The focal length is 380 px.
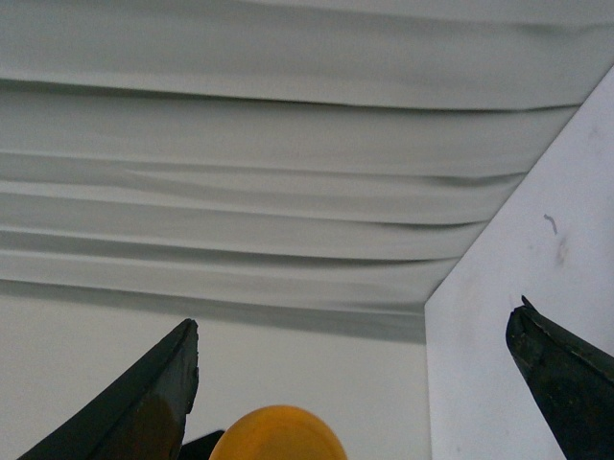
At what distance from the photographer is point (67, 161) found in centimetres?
47.9

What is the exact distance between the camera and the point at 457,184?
50.3 centimetres

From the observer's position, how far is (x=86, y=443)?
2.42 inches

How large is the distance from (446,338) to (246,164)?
53.7 centimetres

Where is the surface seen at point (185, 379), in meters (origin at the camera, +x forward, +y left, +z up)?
(0.090, 0.029, -0.034)

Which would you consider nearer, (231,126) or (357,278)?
(231,126)

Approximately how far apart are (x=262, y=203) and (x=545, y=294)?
14.54 inches

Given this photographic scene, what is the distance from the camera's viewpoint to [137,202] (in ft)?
1.793

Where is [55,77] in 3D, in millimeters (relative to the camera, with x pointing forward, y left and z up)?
(359, 240, 150)

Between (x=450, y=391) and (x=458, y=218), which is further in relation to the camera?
(x=450, y=391)

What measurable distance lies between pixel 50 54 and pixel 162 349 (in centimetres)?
37.7

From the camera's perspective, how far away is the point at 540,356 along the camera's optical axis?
0.086m

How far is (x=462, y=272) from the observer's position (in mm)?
689

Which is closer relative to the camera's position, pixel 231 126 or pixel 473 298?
pixel 231 126

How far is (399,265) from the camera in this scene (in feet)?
2.317

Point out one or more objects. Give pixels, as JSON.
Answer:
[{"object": "yellow button", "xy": [278, 432]}]

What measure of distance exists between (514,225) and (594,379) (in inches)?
19.66

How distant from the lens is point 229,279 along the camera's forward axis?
779mm
